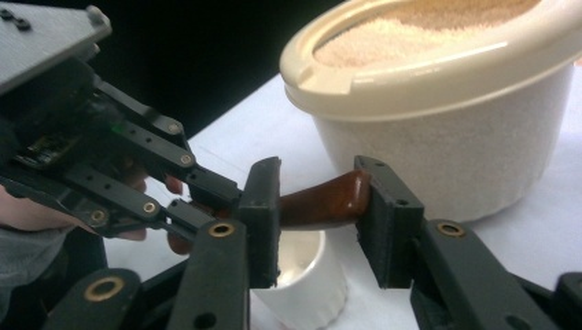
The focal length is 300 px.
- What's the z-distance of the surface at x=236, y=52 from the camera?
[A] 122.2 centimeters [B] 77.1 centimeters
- A
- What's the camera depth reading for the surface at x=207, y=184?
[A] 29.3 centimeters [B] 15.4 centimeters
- B
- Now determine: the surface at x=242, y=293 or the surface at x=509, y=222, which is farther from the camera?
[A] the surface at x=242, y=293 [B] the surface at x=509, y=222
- B
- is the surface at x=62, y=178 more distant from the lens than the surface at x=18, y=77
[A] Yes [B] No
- A
